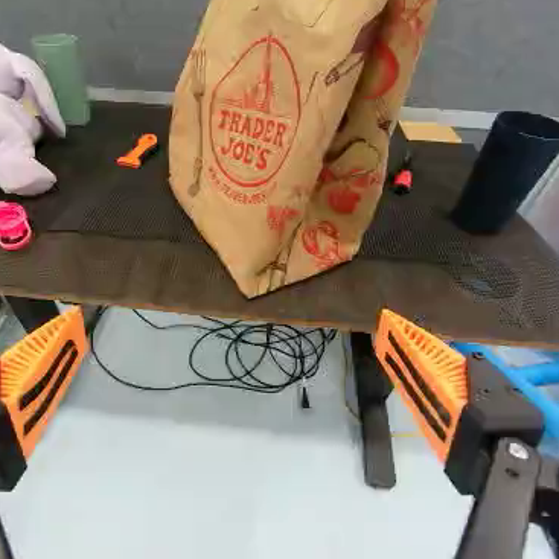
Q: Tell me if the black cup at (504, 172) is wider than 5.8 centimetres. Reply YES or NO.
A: YES
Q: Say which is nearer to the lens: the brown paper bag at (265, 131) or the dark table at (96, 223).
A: brown paper bag
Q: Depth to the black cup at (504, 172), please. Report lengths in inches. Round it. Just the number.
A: 19
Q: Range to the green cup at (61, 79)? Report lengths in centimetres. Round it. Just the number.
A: 74
